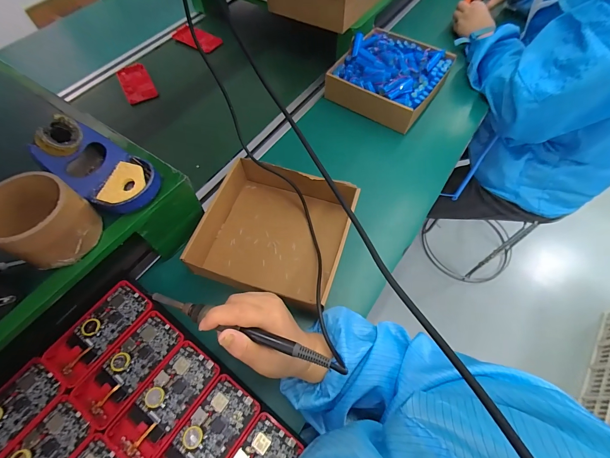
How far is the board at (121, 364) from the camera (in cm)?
35.5
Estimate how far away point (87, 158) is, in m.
0.30
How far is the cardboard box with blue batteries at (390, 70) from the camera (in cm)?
58.5
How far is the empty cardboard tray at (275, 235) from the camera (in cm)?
44.3
